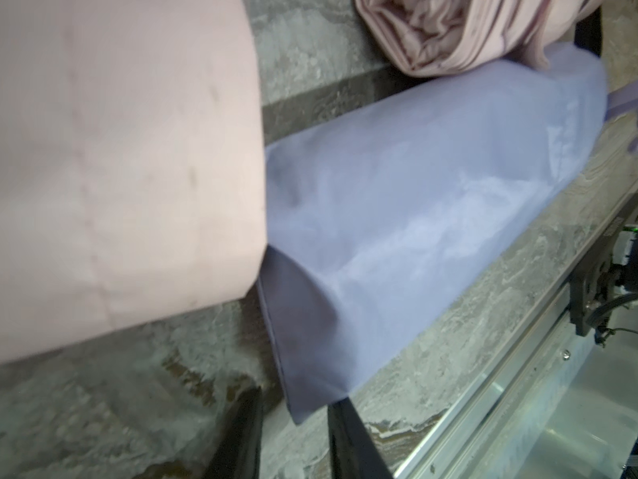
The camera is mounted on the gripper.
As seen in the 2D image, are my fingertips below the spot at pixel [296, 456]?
no
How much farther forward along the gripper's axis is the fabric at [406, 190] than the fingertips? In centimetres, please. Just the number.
1.0
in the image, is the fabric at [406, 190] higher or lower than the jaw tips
higher
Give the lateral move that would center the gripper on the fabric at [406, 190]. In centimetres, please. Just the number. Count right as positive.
3.1
